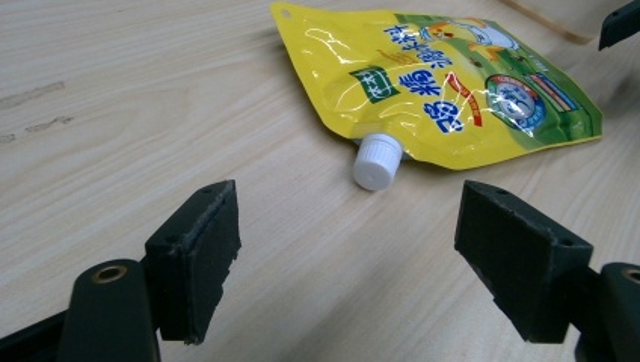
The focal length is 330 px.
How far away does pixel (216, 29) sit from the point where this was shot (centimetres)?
22.5 cm.
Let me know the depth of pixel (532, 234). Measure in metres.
0.071 m.
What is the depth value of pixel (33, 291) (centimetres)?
11.4 cm.
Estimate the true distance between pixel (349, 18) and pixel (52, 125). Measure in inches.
7.6 in.
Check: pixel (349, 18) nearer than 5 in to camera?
No.
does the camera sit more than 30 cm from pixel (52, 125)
No.
